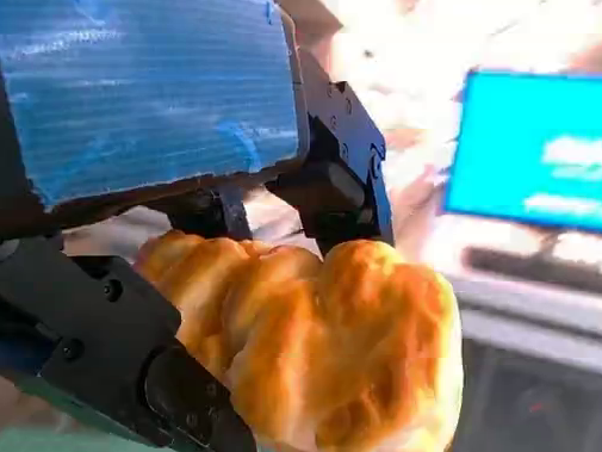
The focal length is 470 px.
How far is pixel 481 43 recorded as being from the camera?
1369 mm

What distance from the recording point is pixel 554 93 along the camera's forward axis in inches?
41.64

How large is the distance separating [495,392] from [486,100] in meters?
0.750

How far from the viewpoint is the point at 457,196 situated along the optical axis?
1153 mm

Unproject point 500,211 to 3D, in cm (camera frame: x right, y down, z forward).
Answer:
(48.1, -3.4, 113.0)

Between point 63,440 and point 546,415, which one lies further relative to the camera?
point 546,415

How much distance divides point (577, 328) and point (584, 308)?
0.163ft

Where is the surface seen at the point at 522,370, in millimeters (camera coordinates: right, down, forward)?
(572, 372, 1185)

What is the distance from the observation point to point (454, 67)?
1.375 meters

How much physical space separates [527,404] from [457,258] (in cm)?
43.7

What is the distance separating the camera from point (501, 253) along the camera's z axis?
124.7 cm

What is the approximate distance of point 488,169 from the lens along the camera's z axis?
1120mm

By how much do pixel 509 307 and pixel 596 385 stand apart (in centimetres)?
36.5

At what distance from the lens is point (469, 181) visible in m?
1.138

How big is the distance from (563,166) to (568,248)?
0.308 m

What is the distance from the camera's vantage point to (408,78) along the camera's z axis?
55.05 inches

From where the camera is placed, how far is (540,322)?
100.3 centimetres

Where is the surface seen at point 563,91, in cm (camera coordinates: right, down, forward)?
(58.7, -30.1, 105.3)

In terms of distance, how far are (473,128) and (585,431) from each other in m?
0.813
